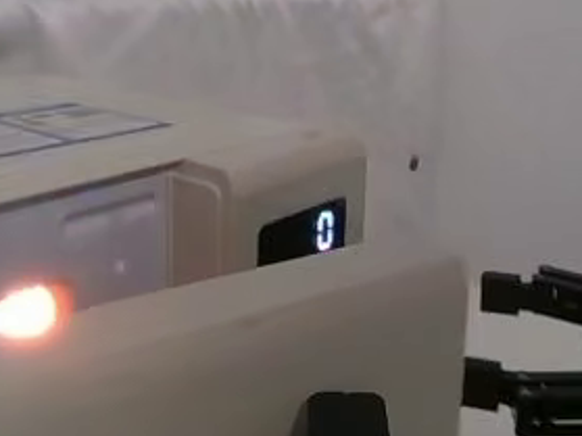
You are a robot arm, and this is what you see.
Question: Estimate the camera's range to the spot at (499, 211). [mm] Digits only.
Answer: 975

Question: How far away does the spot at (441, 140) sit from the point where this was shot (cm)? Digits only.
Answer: 98.9

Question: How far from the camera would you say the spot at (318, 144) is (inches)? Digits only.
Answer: 12.1

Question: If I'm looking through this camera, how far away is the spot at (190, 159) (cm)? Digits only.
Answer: 27.4

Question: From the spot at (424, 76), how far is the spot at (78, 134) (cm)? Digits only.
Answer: 71.1

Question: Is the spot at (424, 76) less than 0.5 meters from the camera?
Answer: No

